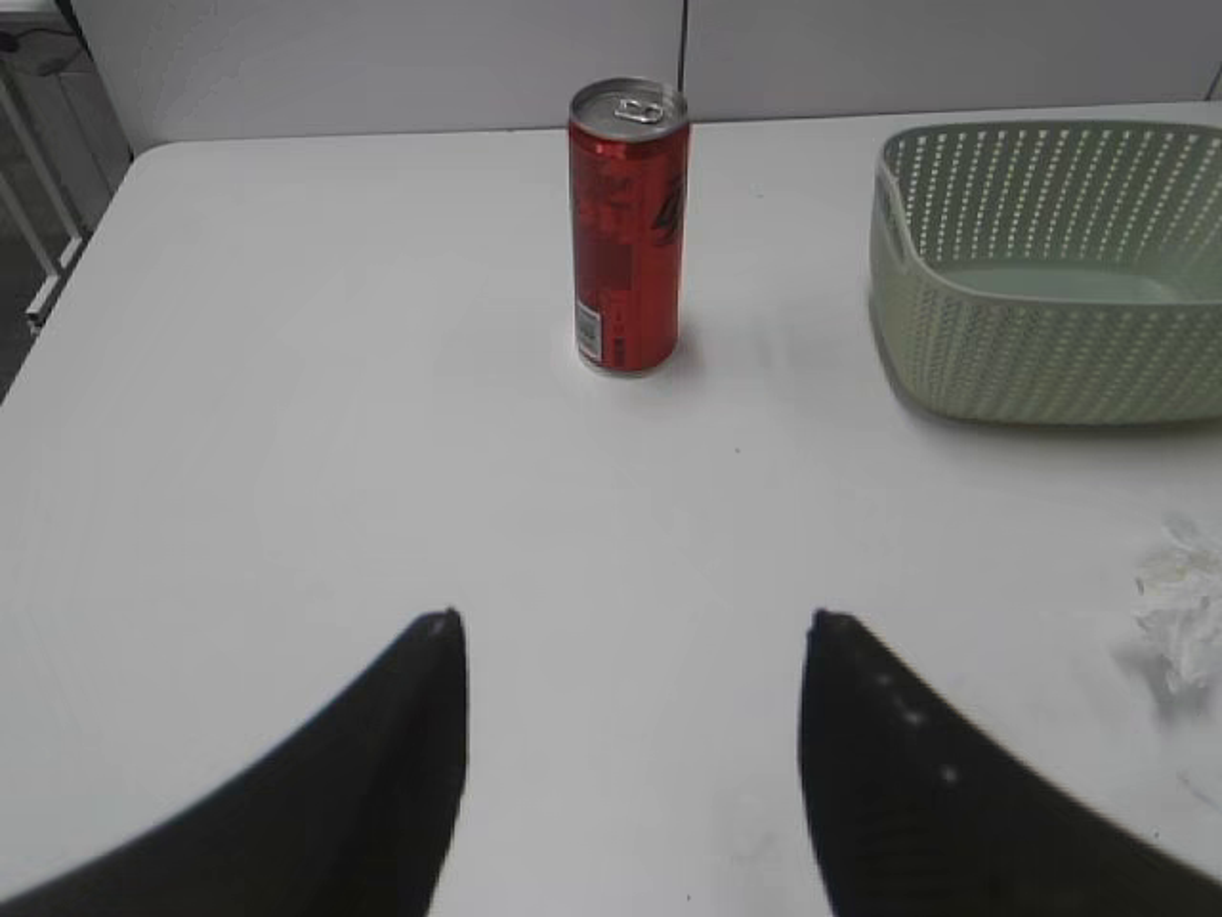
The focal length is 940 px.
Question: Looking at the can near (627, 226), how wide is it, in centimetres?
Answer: ~5.1 cm

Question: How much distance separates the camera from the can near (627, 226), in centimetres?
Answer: ~42.8 cm

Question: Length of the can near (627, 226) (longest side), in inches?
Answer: ~5.6 in

